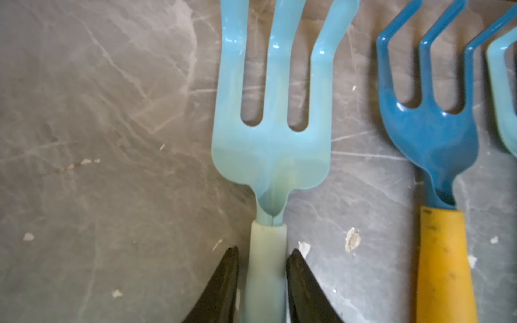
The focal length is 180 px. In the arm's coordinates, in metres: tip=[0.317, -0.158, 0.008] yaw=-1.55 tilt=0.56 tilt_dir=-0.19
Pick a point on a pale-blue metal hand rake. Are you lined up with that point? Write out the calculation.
Pale-blue metal hand rake: at (269, 156)
Where the gripper would land: (260, 258)
Error right in the image ≈ 0.006 m
Error up in the image ≈ 0.050 m
Image right, in the arm's axes = (cos(yaw), sin(yaw)) = (cos(-1.55), sin(-1.55)) = (0.021, -1.000)
Image up, in the arm's axes = (-sin(yaw), cos(yaw)) = (1.000, 0.021)
Move = error right × image right + error up × image up = 0.006 × (0.021, -1.000) + 0.050 × (1.000, 0.021) = (0.050, -0.005) m
Goal = tip + move = (0.317, -0.158) + (0.050, -0.005) = (0.367, -0.163) m
Distance to move = √(0.050² + (-0.005)²) = 0.050 m
Lined up (within 0.02 m)? 0.050 ≥ 0.02, so no
